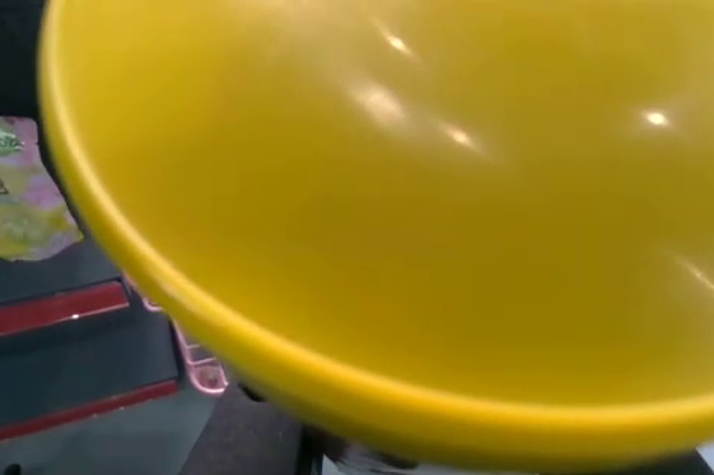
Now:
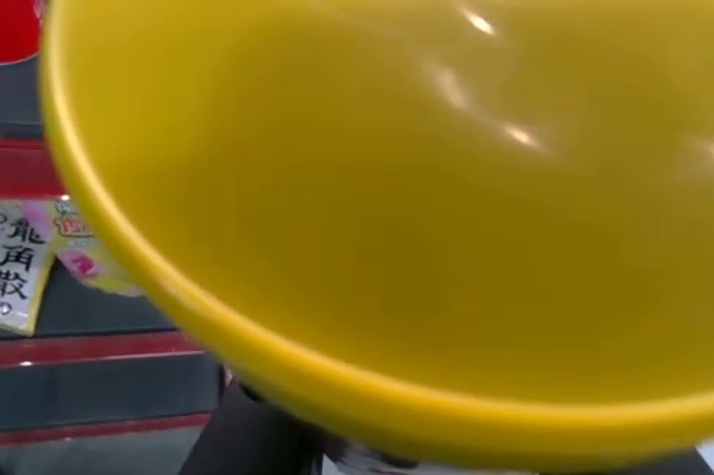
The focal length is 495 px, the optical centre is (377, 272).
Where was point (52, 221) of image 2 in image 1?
out of view
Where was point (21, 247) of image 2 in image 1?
out of view
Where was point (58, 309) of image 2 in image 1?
out of view
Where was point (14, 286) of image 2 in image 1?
out of view
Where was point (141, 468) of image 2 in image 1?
[114, 450]
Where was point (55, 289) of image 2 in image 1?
out of view
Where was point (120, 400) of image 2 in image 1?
[73, 385]
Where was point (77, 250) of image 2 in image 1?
out of view
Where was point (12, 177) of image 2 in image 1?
out of view
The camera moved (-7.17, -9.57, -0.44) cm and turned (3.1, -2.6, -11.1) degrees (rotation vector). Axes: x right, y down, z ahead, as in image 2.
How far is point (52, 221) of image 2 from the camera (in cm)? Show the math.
Same point in image 1: out of view, so can't triangulate
Depth by eye ≈ 55.2 cm
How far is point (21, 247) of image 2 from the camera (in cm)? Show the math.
Same point in image 1: out of view, so can't triangulate
Depth by eye ≈ 63.4 cm
